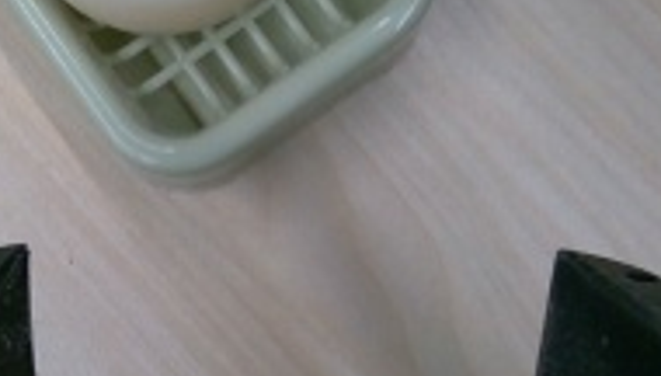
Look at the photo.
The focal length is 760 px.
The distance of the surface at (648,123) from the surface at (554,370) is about 0.12 metres.
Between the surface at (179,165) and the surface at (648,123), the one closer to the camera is the surface at (179,165).
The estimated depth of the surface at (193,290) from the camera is 0.19 metres.
